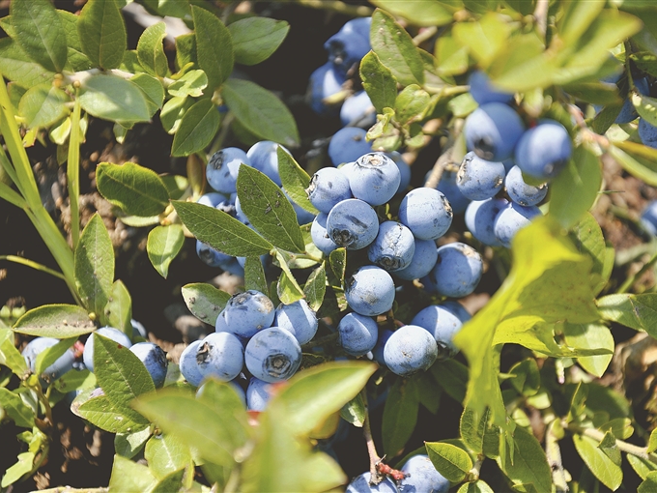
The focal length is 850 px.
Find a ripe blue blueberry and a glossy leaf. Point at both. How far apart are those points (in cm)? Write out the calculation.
Ripe blue blueberry: pixel (543, 151), depth ≈ 18.2 cm
Glossy leaf: pixel (269, 210), depth ≈ 23.2 cm
Gap in the image plane ≈ 6.4 cm
Depth gap = 23.2 − 18.2 = 5.0 cm
Total distance = √(gap in the image plane² + depth gap²) = √(6.4² + 5.0²) = 8.1 cm
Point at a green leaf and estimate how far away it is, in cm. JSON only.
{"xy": [656, 317], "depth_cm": 24.3}
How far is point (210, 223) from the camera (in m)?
0.229
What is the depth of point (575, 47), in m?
0.178
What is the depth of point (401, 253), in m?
0.230
